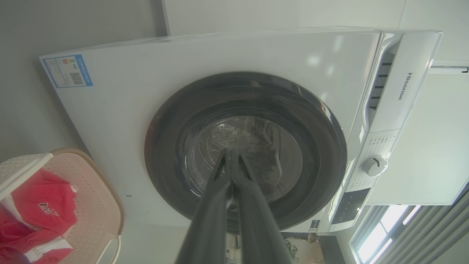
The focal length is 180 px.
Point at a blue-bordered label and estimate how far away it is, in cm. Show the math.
Pixel: (66, 67)
Opposite edges: (65, 56), (69, 87)
Apparent span = √((69 − 65)² + (87 − 56)²) = 31 px
Physical span ≈ 6.9 cm
Depth = focal length × physical span / apparent span = 180 × 6.9 / 31 = 40.1 cm
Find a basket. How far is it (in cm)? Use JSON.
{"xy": [96, 228], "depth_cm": 47.6}
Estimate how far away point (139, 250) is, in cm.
80.5
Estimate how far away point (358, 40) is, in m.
0.312
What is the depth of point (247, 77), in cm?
33.8
